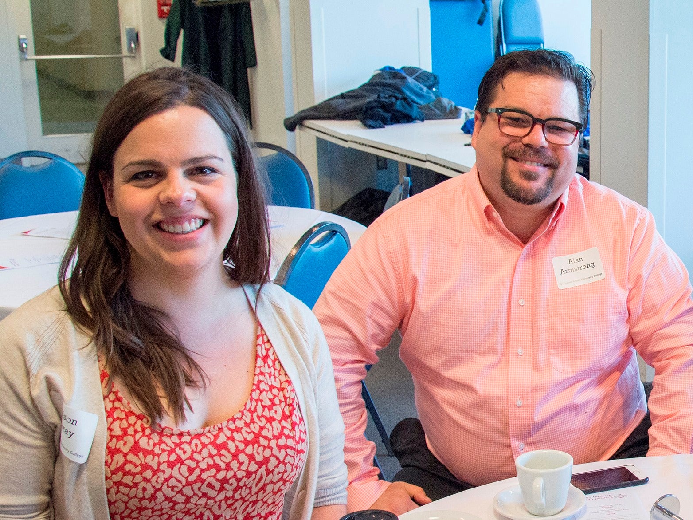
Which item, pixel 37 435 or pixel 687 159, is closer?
pixel 37 435

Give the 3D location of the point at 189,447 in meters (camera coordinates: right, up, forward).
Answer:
(-0.23, -0.27, 1.10)

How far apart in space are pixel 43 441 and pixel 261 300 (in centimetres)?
41

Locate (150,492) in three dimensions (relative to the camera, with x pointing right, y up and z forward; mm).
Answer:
(-281, -333, 1080)

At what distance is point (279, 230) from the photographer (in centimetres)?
267

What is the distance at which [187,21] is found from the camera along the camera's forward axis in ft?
19.7

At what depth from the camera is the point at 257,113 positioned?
638cm

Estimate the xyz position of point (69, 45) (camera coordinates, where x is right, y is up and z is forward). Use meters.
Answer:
(-2.49, 1.92, 6.78)

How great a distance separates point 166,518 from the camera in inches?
44.4

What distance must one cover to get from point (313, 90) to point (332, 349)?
4043mm

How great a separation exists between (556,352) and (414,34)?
4.41 metres

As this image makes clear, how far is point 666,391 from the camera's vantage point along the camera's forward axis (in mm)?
1518

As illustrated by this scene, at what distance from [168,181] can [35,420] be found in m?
0.39

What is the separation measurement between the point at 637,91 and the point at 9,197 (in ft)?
8.58

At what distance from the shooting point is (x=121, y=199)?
1127 millimetres

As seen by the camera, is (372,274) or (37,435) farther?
(372,274)

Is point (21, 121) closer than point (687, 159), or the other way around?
point (687, 159)

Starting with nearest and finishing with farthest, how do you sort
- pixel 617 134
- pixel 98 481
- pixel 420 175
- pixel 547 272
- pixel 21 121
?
pixel 98 481 → pixel 547 272 → pixel 617 134 → pixel 420 175 → pixel 21 121

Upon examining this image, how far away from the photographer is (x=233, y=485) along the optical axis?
1.14 m

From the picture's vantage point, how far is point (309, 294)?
79.8 inches

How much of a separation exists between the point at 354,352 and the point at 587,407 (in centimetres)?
50

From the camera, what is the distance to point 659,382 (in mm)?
1539

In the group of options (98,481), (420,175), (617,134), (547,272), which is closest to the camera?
(98,481)
